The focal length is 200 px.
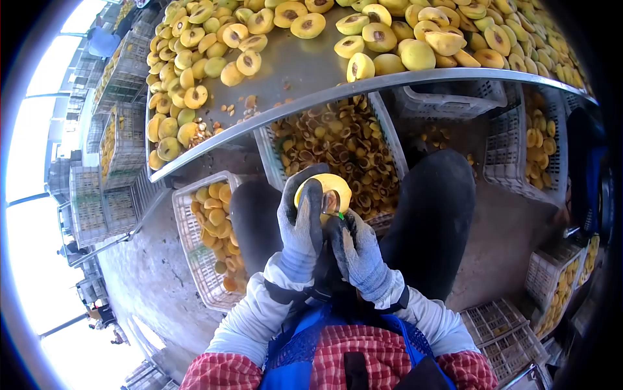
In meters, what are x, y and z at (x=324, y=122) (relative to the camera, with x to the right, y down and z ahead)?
(0.041, -0.219, 0.518)

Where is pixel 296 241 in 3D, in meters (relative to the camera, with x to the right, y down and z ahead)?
(-0.016, 0.047, 0.238)

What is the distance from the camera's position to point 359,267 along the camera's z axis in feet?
0.777

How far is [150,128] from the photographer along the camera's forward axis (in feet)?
1.328

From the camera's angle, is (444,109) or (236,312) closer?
(236,312)

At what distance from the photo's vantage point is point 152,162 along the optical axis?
439 millimetres

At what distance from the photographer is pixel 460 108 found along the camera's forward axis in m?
0.440

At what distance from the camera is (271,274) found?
0.255m

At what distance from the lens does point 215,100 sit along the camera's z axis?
0.423 m

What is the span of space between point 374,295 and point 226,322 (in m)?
0.245

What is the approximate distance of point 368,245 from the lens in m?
0.239

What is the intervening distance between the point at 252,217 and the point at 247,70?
33.6 cm

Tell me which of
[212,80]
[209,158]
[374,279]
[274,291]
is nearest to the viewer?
[374,279]

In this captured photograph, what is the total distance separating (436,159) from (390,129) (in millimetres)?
204

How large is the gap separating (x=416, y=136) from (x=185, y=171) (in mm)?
1168

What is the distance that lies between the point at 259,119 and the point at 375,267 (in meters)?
0.302

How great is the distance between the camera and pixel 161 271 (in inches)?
50.07

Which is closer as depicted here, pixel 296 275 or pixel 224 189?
pixel 296 275

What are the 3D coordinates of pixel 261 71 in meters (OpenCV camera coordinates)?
(-0.112, -0.301, 0.381)

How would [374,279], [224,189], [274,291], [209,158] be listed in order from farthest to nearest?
1. [209,158]
2. [224,189]
3. [274,291]
4. [374,279]

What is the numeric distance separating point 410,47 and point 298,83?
230 millimetres

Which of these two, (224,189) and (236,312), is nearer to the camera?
(236,312)

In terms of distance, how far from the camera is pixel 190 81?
1.293 feet
